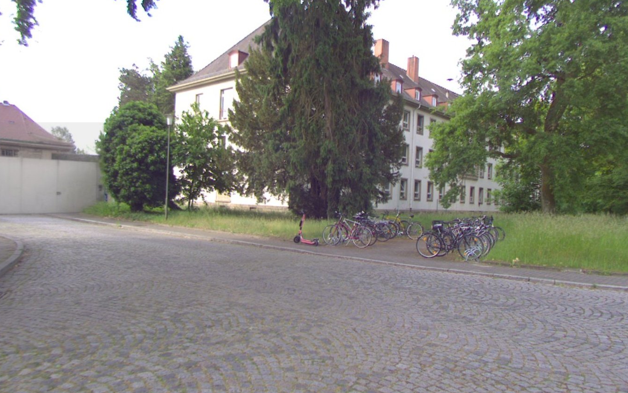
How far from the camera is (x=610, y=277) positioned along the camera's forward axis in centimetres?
1064

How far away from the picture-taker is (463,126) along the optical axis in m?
32.8

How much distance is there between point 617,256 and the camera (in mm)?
12221

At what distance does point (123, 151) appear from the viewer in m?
25.4

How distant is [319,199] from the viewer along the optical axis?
25071mm

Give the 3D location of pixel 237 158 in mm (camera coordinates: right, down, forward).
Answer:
(-3908, -1856, 23381)

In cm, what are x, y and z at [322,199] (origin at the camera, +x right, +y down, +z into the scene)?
(43, 15, 2506)

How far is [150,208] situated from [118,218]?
1838 millimetres

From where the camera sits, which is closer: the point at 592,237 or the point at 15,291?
the point at 15,291

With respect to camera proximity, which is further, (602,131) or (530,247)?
(602,131)

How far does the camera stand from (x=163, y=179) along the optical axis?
26766 mm

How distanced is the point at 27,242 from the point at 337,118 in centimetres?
1570

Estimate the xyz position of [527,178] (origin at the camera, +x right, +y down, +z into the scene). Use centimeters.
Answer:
(1621, -135, 3579)

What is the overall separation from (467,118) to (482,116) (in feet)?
9.22

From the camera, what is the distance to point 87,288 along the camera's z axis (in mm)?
7436

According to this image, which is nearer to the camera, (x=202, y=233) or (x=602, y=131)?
(x=202, y=233)

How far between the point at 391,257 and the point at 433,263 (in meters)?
1.36

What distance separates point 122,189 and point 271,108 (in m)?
9.74

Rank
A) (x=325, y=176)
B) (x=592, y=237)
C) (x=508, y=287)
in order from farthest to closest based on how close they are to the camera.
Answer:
1. (x=325, y=176)
2. (x=592, y=237)
3. (x=508, y=287)

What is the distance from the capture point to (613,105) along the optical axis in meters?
31.5

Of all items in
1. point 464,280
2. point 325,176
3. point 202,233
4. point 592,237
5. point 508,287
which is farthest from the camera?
point 325,176

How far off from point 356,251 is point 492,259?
3872 mm

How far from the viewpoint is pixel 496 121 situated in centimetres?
3137
